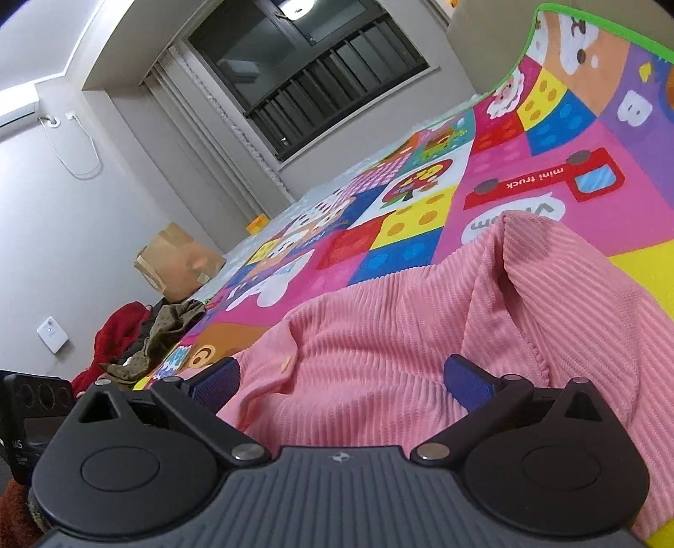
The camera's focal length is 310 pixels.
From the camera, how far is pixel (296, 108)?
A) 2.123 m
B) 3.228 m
A) 2.123 m
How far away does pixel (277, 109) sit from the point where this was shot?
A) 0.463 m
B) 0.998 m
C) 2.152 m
C) 2.152 m
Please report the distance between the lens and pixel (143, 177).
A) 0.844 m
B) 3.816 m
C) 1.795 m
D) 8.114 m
C) 1.795 m
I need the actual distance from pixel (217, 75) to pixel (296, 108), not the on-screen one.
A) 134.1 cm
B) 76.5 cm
B) 76.5 cm
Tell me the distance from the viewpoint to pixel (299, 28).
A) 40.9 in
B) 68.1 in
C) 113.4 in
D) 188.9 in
B) 68.1 in
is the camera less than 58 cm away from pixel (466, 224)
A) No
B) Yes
B) Yes
